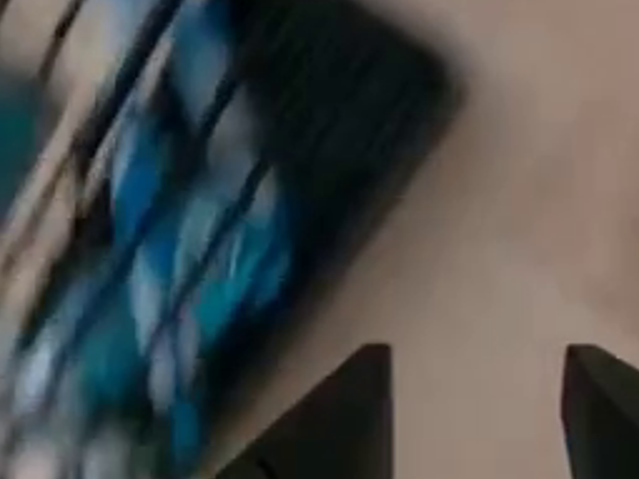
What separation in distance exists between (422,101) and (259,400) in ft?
0.32

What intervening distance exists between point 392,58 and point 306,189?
0.04 metres

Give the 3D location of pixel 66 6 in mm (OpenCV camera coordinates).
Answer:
(-87, -81, 295)

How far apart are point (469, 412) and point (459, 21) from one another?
102 mm

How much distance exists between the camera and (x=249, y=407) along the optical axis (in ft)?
0.78

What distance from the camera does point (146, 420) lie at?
227mm

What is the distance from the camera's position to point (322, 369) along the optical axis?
22.8 cm

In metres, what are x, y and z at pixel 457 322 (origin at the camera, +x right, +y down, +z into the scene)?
(0.036, 0.021, 0.207)

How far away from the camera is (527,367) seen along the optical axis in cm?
19.6

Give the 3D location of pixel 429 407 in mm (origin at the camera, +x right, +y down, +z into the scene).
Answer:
(29, 44, 210)

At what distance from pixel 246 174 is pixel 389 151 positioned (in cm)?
3.7

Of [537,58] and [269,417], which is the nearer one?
[537,58]

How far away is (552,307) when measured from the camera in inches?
7.62

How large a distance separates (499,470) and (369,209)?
0.07 m

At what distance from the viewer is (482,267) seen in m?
0.20

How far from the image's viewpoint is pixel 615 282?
0.609 ft

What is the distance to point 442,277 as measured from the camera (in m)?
0.21

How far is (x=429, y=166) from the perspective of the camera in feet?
0.70

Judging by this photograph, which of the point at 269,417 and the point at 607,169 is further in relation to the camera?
the point at 269,417

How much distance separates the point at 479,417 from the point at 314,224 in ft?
0.21
